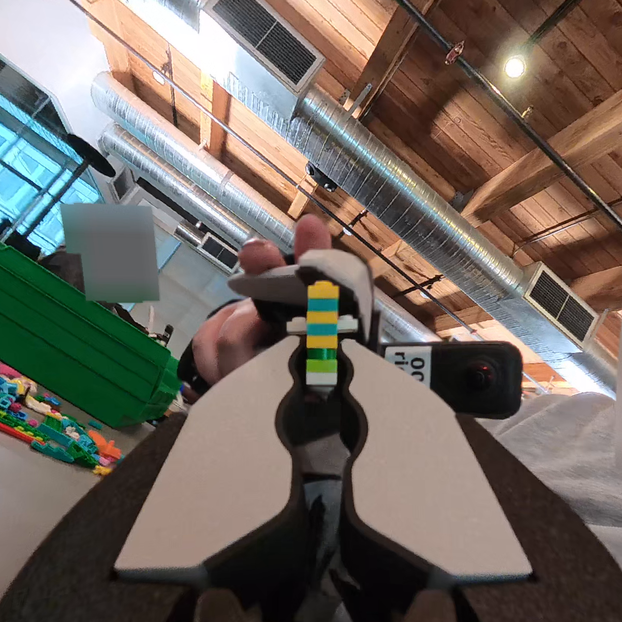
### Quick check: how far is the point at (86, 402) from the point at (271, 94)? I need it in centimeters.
roughly 273.0 centimeters

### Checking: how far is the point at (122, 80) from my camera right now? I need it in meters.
About 5.456 meters from the camera.

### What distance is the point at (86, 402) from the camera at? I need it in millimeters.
Estimated at 551 millimeters.

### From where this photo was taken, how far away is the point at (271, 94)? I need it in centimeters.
287.4 centimeters from the camera.

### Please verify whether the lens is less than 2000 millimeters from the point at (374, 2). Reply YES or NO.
NO.

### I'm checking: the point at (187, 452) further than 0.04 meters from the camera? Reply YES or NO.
YES.

